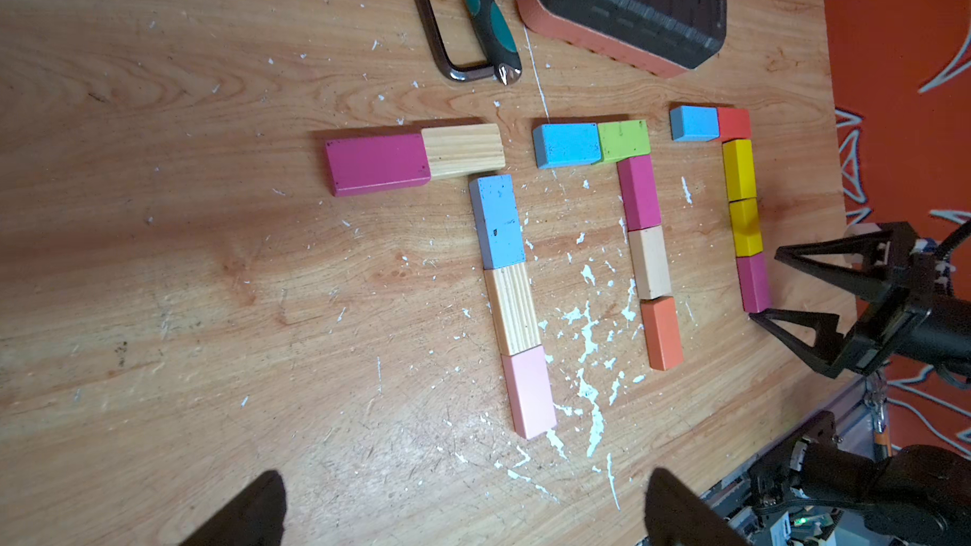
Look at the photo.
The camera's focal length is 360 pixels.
closer to gripper tips (the blue block @ (496, 218), the yellow block @ (742, 209)): The blue block
